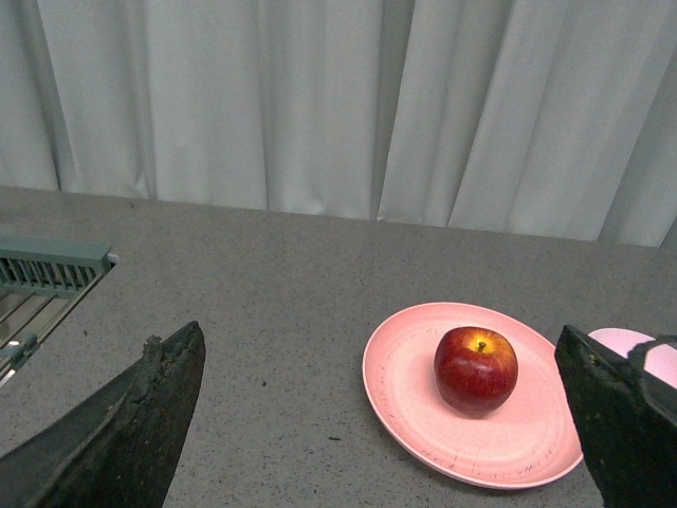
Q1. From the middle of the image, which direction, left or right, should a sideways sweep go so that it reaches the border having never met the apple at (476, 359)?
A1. left

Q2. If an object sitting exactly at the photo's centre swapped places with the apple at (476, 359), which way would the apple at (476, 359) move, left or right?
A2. left

